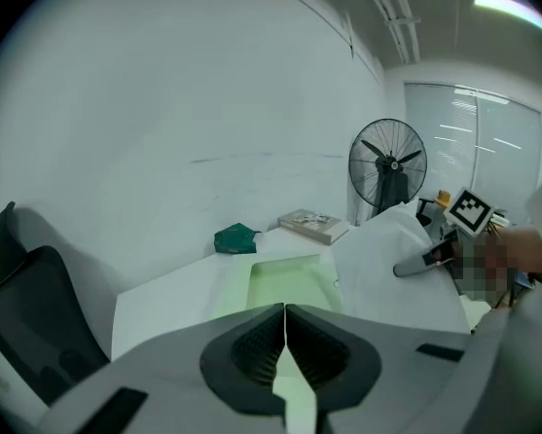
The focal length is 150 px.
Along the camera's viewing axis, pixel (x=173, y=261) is 46.4 centimetres out.
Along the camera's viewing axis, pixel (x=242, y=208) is 60.0 centimetres out.
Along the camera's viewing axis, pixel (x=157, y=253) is 42.5 centimetres out.
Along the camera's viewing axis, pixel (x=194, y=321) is 26.4 centimetres out.
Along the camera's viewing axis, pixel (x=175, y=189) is 43.3 centimetres out.
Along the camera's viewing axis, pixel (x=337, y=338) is 5.4 centimetres out.
